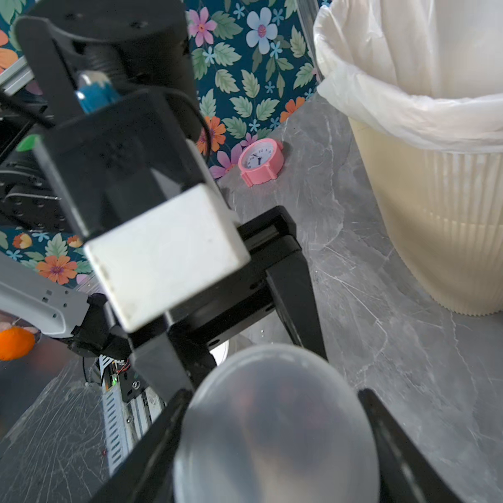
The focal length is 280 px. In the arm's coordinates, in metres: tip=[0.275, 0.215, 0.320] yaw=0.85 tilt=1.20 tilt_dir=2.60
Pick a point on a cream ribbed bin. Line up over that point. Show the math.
Cream ribbed bin: pixel (500, 224)
Spot straight below the gripper: (268, 405)
Error right in the picture: about 0.133 m
Error up in the picture: about 0.118 m
Picture right, in the arm's axes = (cos(yaw), sin(yaw)) = (cos(0.85), sin(0.85)) = (0.660, 0.751)
Picture up, in the arm's axes = (-sin(yaw), cos(yaw)) = (-0.751, 0.660)
Move = error right * picture right + error up * picture up = 0.133 * (0.660, 0.751) + 0.118 * (-0.751, 0.660) = (-0.001, 0.178) m
Target = tip + move = (0.275, 0.215) + (-0.001, 0.178) = (0.274, 0.393) m
Distance to move = sqrt((-0.001)^2 + 0.178^2) = 0.178 m
Lined up to begin with (within 0.02 m)? 0.178 >= 0.02, so no
